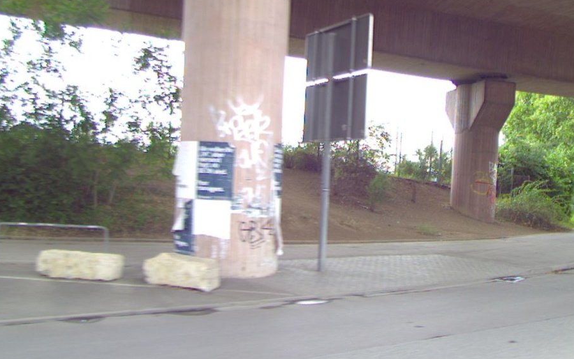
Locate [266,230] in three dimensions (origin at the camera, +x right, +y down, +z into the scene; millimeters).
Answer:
(-384, 918, 11581)

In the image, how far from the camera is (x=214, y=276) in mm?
10144

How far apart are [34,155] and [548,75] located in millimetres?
21831

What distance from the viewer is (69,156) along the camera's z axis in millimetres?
15781

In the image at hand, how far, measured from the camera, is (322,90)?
12.6 metres

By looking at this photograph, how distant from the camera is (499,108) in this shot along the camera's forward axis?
1095 inches

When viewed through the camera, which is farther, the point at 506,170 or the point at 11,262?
the point at 506,170

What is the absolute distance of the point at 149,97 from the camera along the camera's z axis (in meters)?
17.6

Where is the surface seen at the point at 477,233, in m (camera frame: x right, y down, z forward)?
(6.60, 1.81, 21.67)

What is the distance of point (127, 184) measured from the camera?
1917 centimetres

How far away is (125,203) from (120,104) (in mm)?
2769

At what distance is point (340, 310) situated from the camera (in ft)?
28.2

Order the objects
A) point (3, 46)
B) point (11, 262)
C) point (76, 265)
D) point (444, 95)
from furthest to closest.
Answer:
point (444, 95), point (3, 46), point (11, 262), point (76, 265)

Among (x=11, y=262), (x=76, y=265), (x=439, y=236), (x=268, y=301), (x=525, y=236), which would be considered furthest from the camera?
(x=525, y=236)

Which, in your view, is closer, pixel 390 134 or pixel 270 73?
pixel 270 73

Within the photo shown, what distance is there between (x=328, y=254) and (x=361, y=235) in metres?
4.32

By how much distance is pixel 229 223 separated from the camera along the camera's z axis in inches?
441

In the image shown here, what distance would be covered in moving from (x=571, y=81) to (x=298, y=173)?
43.7ft

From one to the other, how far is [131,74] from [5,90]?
3.77 meters

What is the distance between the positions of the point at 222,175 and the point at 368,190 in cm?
1308

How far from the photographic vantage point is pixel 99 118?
20.0 m

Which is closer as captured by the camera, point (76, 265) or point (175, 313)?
point (175, 313)

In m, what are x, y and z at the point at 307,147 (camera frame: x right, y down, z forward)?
(0.94, -1.38, 29.26)
